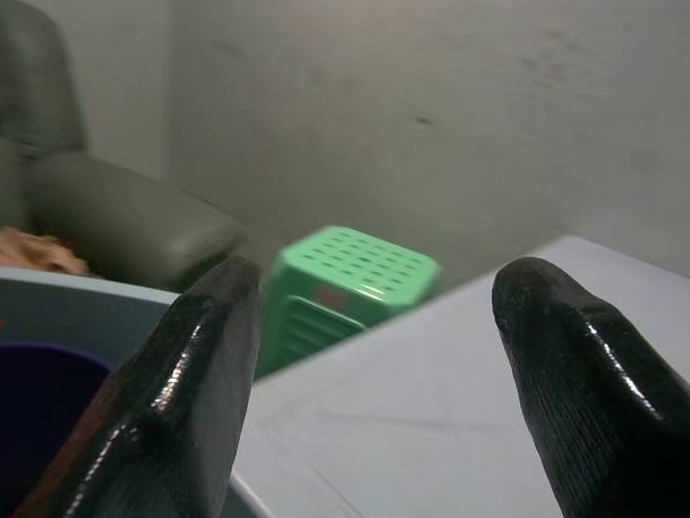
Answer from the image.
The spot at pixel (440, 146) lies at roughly 95.3 centimeters from the camera.
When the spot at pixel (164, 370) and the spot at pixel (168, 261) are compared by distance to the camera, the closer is the spot at pixel (164, 370).
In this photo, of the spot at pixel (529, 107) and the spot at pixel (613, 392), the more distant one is the spot at pixel (529, 107).
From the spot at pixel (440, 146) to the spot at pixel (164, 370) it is 95.3 centimeters.
